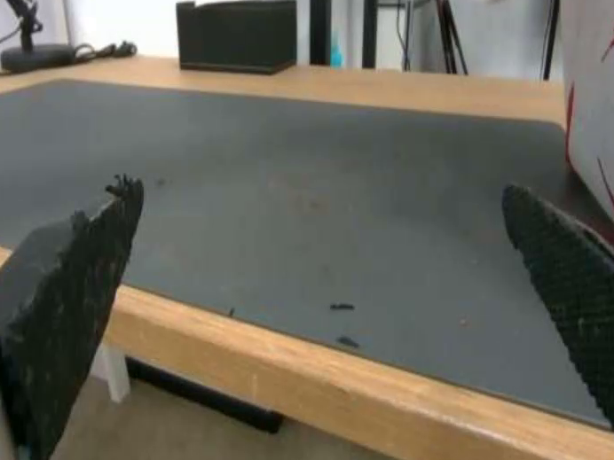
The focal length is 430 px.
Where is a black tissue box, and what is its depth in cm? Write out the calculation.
Position in the image: (230, 35)
Edges: (178, 37), (296, 37)
Span in the image = 296 - 178 = 118 px
Physical span ~ 22.6 cm
Depth = focal length * physical span / span in the image = 430 * 22.6 / 118 = 82.4 cm
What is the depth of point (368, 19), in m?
1.486
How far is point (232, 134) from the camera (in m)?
0.507
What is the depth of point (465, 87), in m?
0.687
